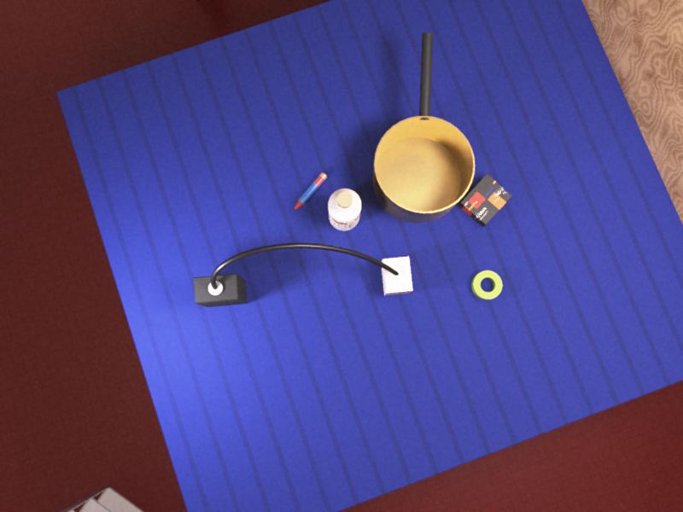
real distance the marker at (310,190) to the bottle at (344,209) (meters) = 0.15
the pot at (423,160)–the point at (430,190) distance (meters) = 0.07
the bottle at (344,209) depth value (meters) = 1.22
